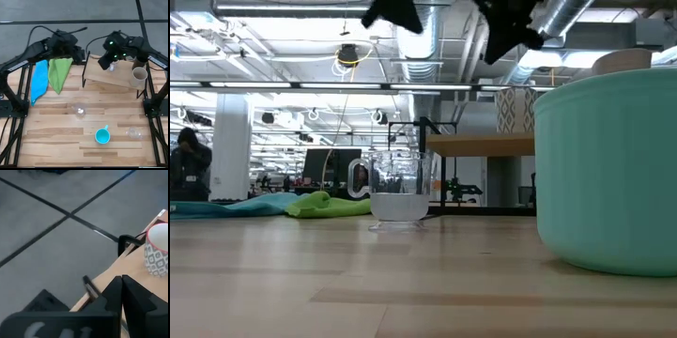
Say how far the patterned white mug @ x=164, y=257 is from point x=39, y=219. (Unit: centimeters)
Answer: 219.7 cm.
What's the straight distance from point x=91, y=308 over to point x=27, y=299 in centimeters?
Answer: 158.1 cm.
In this picture, how far from the camera is point x=91, y=308 in centimeters?
Answer: 6.1 cm.
